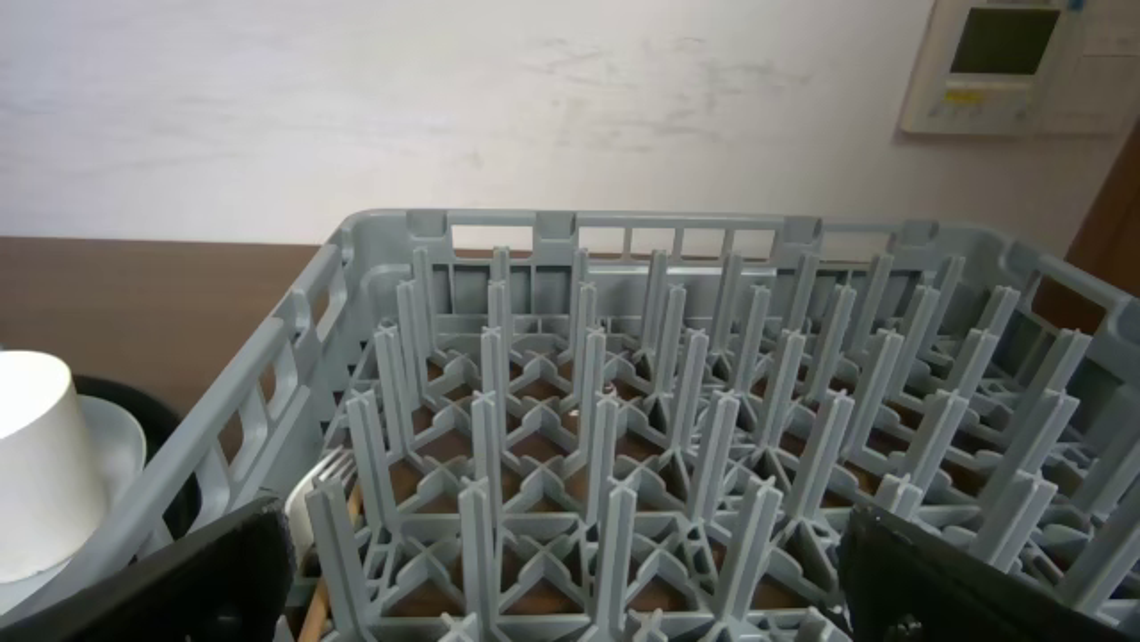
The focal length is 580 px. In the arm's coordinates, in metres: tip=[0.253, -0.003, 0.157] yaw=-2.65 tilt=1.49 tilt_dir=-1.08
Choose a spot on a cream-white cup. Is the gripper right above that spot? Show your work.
Cream-white cup: pixel (54, 491)
Spot straight below the gripper: below the image
Error right in the image ≈ -0.221 m
Error up in the image ≈ 0.114 m
Image right, in the arm's axes = (cos(yaw), sin(yaw)) = (cos(-2.65), sin(-2.65)) = (-0.882, -0.472)
Image up, in the arm's axes = (-sin(yaw), cos(yaw)) = (0.472, -0.882)
Move = error right · image right + error up · image up = -0.221 · (-0.882, -0.472) + 0.114 · (0.472, -0.882) = (0.249, 0.004) m
Goal = tip + move = (0.253, -0.003) + (0.249, 0.004) = (0.502, 0.001) m
Length of the move = √(0.249² + 0.004²) = 0.249 m
Lined up (within 0.02 m)? 0.249 ≥ 0.02, so no
